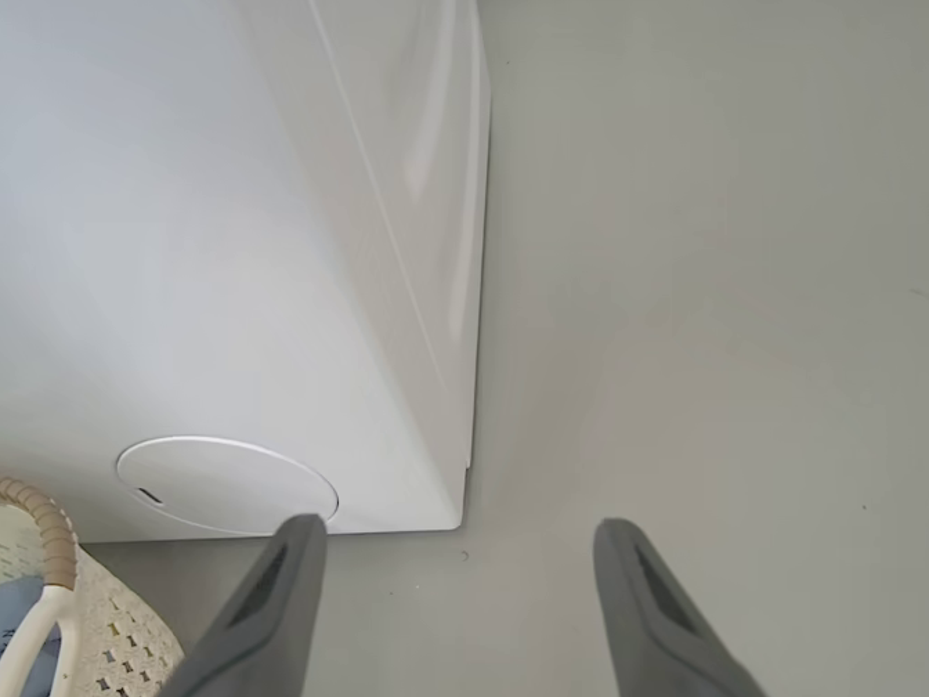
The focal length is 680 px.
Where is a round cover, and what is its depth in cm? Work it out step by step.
Pixel: (228, 484)
Opposite edges: (117, 477), (337, 499)
Span in pixels = √((337 − 117)² + (499 − 477)²) = 221 px
Real span ≈ 10.2 cm
Distance from the camera = focal length × real span / span in pixels = 680 × 10.2 / 221 = 31.4 cm
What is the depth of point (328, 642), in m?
0.35
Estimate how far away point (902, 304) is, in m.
0.37
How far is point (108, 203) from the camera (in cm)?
17.3
